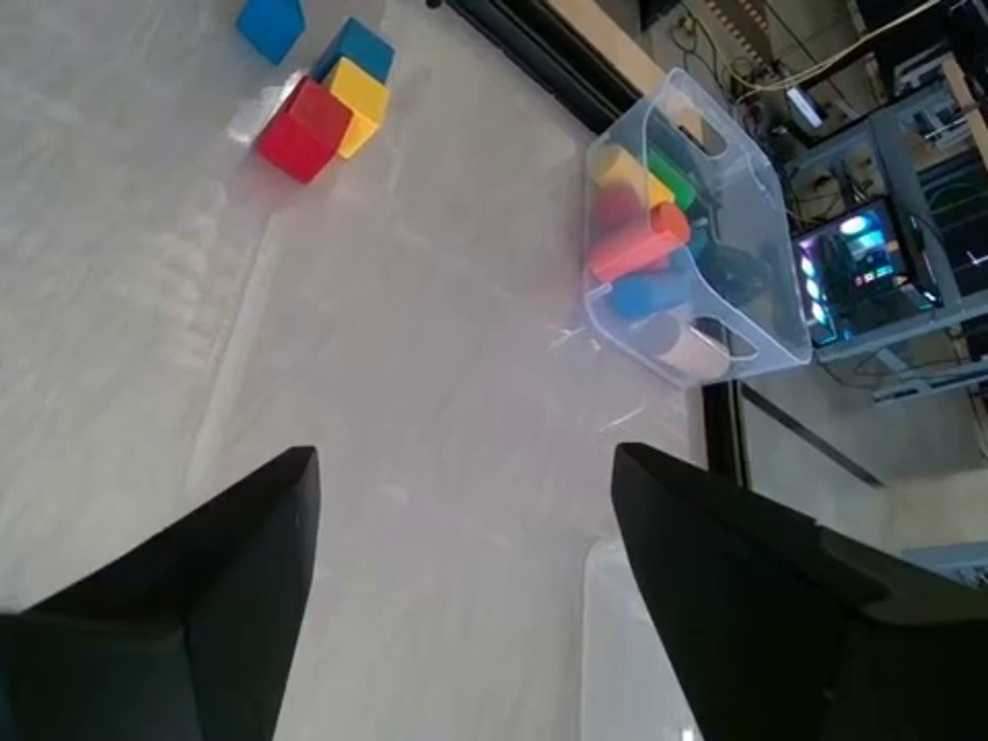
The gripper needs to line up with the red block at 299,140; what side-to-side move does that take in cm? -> 6.0 to the left
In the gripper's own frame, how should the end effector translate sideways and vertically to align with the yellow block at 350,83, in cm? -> 3.8 to the left; 7.4 up
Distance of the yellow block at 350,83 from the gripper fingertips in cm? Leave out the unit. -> 27.0
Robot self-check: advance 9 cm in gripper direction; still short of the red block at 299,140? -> yep
